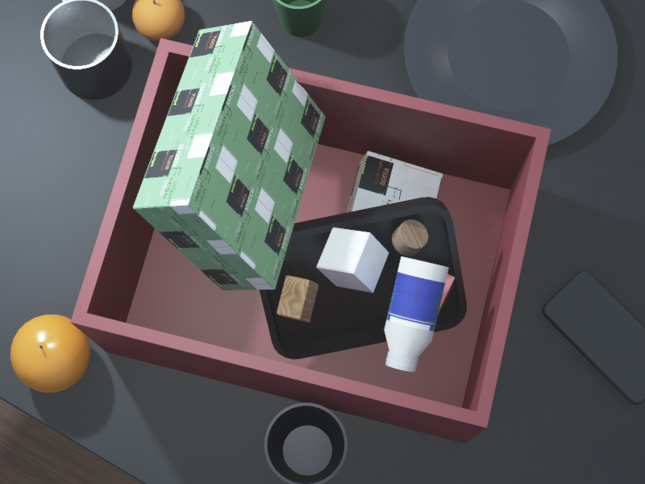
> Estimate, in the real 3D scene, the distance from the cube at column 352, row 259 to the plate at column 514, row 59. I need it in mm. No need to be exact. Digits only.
374
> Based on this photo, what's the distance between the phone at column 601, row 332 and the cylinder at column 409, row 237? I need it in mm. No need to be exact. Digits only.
259
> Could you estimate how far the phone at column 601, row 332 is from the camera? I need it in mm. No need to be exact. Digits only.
1202
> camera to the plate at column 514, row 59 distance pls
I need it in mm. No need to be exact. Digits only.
1291
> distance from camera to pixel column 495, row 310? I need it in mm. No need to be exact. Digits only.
1077
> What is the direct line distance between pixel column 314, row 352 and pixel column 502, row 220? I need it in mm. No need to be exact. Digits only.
267
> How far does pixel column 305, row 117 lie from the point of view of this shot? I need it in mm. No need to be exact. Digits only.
1121
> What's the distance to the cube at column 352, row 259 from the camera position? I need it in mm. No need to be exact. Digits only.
1068
